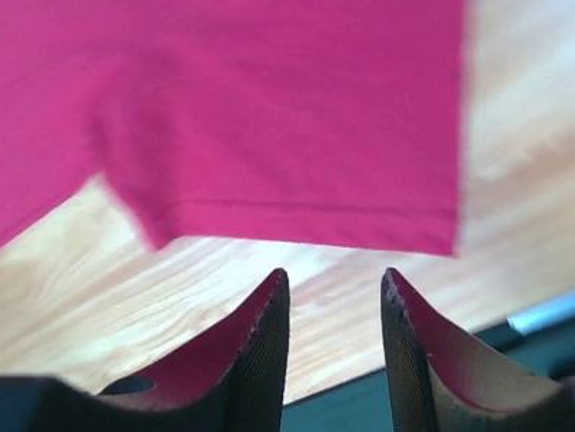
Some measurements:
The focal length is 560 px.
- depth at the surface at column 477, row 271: 26.3 cm.
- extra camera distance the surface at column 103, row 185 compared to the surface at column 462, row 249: 4.3 cm.
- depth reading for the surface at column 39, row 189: 31.5 cm.
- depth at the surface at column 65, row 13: 25.8 cm.
